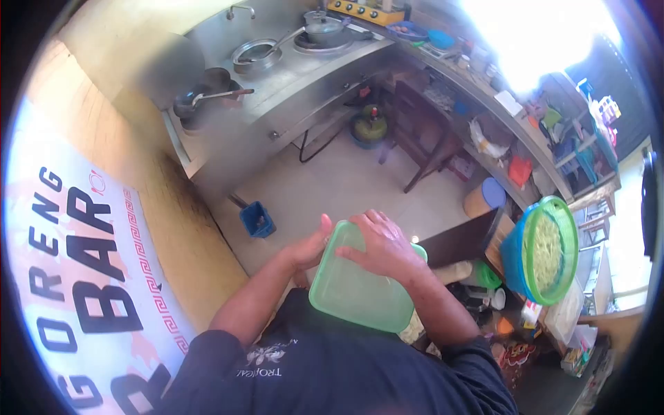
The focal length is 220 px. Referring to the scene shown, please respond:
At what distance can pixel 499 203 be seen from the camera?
1.188 m

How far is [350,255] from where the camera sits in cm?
35.8

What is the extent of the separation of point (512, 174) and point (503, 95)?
56.7 centimetres

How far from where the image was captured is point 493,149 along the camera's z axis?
1.042m

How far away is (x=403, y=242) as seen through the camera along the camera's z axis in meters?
0.332

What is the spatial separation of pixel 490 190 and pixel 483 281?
968mm

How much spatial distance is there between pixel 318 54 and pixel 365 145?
2.547ft

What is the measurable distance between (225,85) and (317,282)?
1.015 m

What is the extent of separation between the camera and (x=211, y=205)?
1.077 metres

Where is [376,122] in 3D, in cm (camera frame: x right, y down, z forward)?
(31.6, -60.4, 144.1)

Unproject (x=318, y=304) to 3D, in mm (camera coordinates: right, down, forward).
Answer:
(-24, 170, 345)

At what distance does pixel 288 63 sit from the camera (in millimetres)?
1035

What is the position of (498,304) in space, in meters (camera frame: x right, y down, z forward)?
(0.553, 0.328, 0.497)

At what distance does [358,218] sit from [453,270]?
480 mm

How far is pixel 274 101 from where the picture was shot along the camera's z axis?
0.897 meters

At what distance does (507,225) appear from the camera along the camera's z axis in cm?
42.7

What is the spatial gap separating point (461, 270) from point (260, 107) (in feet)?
3.488

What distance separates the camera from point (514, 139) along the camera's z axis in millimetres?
1025
